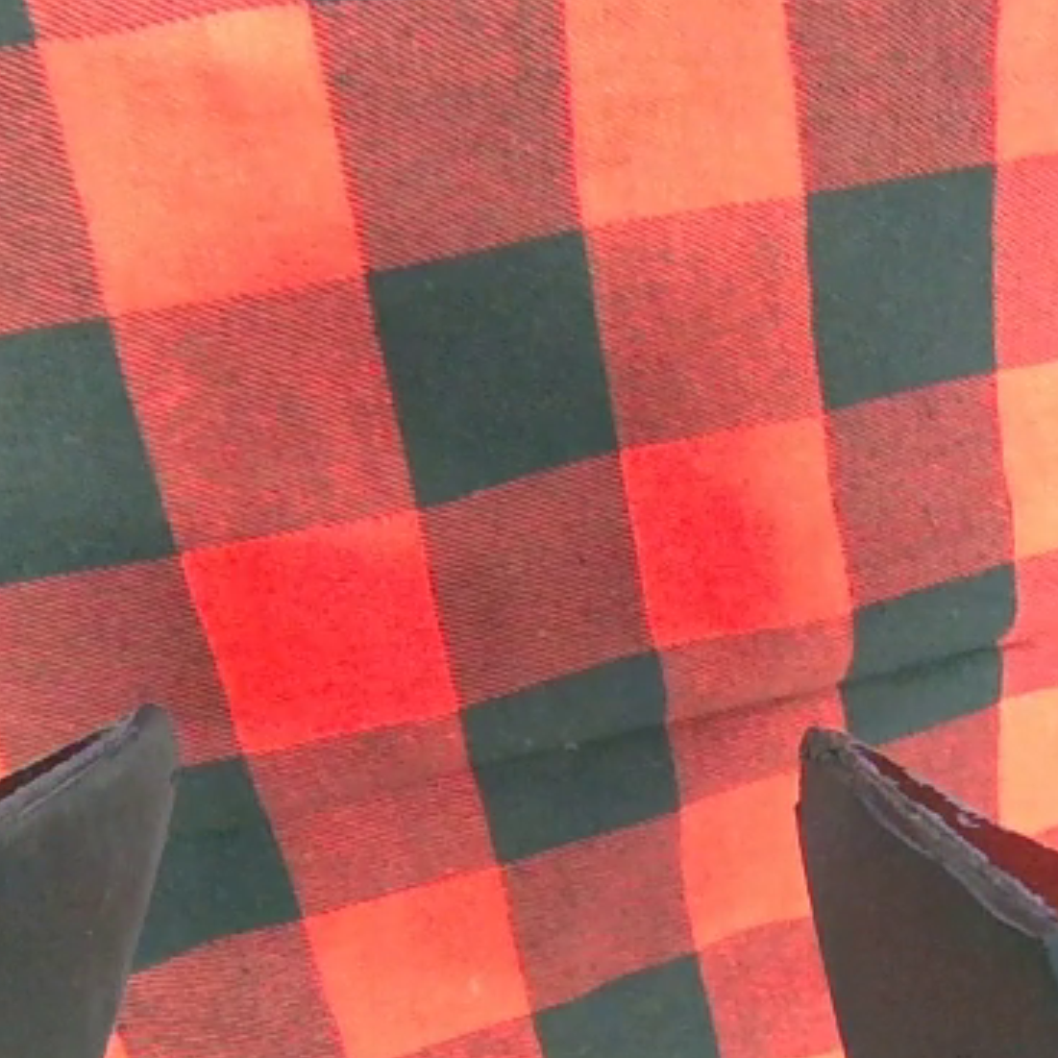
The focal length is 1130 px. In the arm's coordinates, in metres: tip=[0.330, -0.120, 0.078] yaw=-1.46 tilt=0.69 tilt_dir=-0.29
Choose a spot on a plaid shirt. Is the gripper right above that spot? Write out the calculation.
Plaid shirt: at (520, 367)
Where the gripper would land: (397, 630)
Gap right in the image ≈ 0.022 m
Gap up in the image ≈ 0.047 m
Image right, in the arm's axes = (cos(yaw), sin(yaw)) = (cos(-1.46), sin(-1.46)) = (0.111, -0.994)
Image up, in the arm's axes = (-sin(yaw), cos(yaw)) = (0.994, 0.111)
Move = gap right × image right + gap up × image up = 0.022 × (0.111, -0.994) + 0.047 × (0.994, 0.111) = (0.049, -0.017) m
Target = tip + move = (0.330, -0.120) + (0.049, -0.017) = (0.379, -0.137) m
Distance to move = √(0.049² + (-0.017)²) = 0.052 m
Lined up (within 0.02 m)? 0.052 ≥ 0.02, so no
